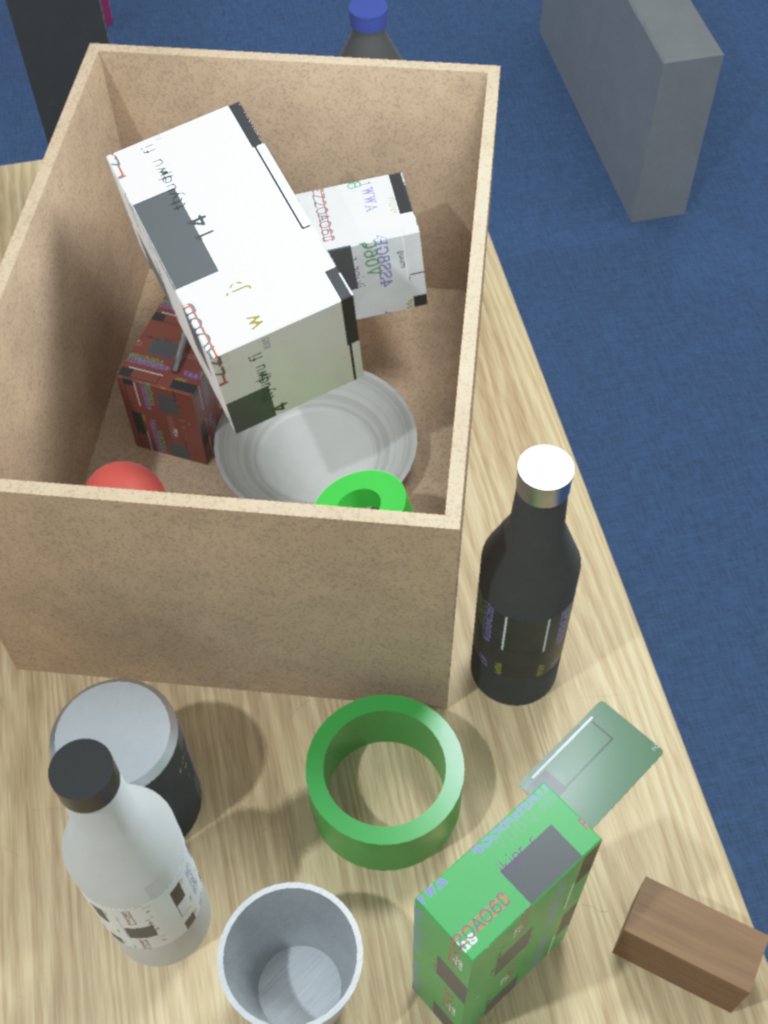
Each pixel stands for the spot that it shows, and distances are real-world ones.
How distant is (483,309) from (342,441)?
187mm

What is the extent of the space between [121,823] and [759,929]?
3.975ft

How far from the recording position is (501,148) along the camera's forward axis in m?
2.44

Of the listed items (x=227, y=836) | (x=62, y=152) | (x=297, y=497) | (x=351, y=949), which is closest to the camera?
(x=351, y=949)

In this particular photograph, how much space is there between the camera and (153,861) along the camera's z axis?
2.028 feet

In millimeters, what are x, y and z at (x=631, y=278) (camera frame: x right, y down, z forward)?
(453, -427, 2226)

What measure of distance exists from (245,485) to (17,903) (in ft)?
1.08

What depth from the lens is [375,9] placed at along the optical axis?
3.069 ft

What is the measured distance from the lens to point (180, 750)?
71.2cm

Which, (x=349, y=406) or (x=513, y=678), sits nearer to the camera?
(x=513, y=678)

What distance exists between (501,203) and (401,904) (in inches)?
71.35

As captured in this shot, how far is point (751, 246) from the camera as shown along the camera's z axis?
2.27m

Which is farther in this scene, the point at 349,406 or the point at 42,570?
the point at 349,406

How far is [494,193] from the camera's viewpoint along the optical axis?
2.36 m

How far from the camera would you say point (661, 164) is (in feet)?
7.22

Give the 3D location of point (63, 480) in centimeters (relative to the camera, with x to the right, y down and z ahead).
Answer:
(-23.3, -2.3, 88.7)

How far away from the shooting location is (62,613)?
0.77 m

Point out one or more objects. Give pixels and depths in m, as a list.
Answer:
- bottle (128, 857): 0.605 m
- block (691, 945): 0.688 m
